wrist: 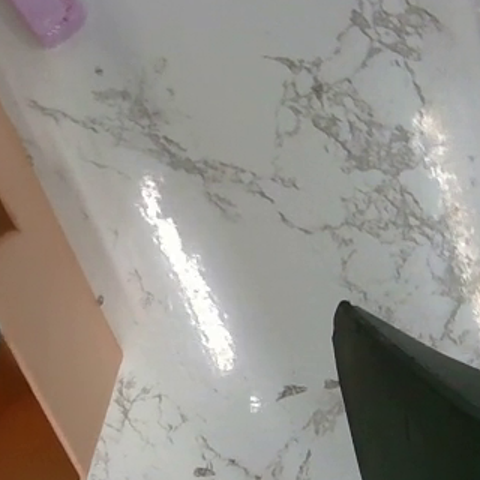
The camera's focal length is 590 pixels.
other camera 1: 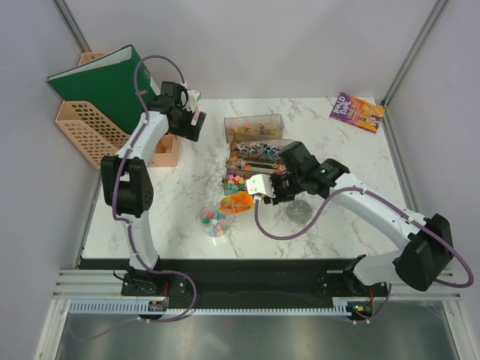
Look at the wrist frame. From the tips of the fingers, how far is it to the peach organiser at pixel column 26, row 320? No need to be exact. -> 7cm
